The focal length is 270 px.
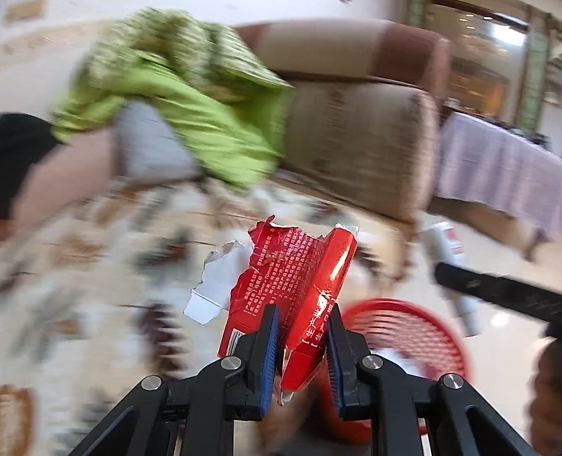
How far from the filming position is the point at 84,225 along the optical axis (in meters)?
0.48

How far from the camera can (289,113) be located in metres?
0.76

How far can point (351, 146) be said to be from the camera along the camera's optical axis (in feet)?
2.09

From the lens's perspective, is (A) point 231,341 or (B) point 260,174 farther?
(B) point 260,174

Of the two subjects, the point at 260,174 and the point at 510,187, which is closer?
the point at 260,174

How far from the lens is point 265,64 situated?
0.77 meters

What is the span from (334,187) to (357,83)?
0.31 meters

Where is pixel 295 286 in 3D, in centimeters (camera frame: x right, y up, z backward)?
(0.7, -2.7, -12.2)

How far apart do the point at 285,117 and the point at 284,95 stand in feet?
0.23

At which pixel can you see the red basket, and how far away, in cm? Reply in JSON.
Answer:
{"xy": [411, 335], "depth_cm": 34.7}

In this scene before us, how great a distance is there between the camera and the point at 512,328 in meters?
0.78

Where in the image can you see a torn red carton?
[299, 288]

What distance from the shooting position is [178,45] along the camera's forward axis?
25.91 inches

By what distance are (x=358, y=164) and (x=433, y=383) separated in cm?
61.9

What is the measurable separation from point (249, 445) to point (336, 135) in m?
0.69

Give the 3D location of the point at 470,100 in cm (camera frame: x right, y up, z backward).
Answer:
(258.9, 185.4, -270.3)

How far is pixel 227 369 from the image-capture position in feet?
0.24

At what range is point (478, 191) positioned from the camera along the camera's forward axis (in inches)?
55.48

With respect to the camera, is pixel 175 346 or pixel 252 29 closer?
pixel 175 346
